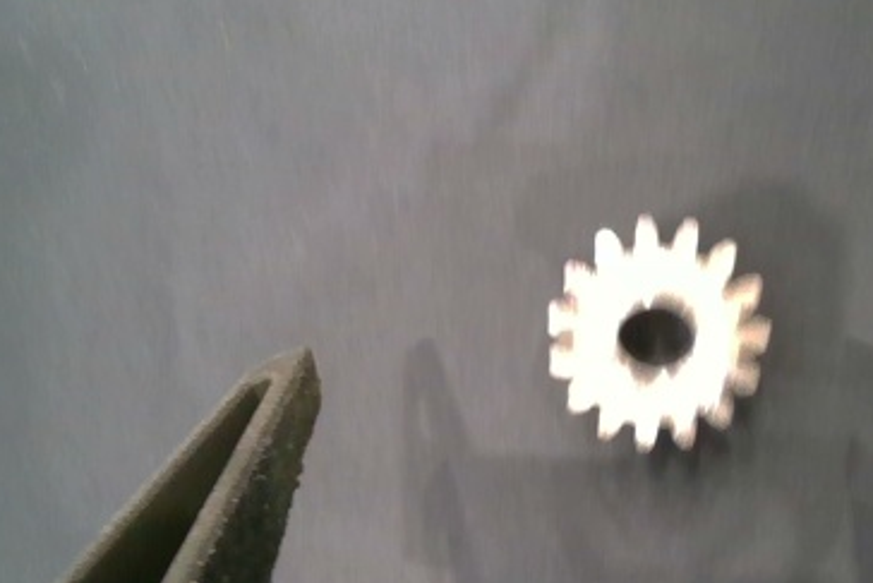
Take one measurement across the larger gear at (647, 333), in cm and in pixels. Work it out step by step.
Real size ≈ 4.4 cm
Opposite edges: (550, 333), (768, 333)
Size in the image = 768 - 550 = 218 px
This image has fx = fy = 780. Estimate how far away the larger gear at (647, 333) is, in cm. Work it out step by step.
Distance = focal length * real size / size in the image = 780 * 4.4 / 218 = 15.7 cm
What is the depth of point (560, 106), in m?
0.168
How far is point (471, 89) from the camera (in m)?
0.171
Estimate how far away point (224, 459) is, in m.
0.100
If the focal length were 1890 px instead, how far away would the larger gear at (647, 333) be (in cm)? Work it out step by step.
Distance = focal length * real size / size in the image = 1890 * 4.4 / 218 = 38.1 cm
